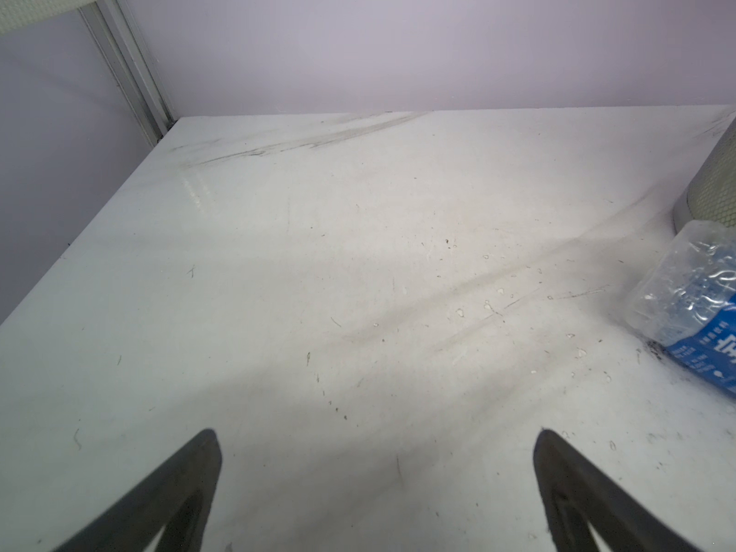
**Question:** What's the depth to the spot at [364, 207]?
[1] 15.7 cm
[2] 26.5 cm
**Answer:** [2] 26.5 cm

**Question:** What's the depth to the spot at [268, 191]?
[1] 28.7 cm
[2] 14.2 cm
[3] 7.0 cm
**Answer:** [1] 28.7 cm

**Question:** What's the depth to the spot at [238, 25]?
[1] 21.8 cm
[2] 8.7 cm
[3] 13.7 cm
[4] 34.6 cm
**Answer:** [4] 34.6 cm

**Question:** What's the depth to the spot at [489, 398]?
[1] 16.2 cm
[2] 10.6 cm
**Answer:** [1] 16.2 cm

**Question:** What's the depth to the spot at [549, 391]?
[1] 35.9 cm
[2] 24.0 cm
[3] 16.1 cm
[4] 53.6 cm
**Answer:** [3] 16.1 cm

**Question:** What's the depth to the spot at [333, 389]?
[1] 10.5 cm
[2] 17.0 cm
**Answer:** [2] 17.0 cm

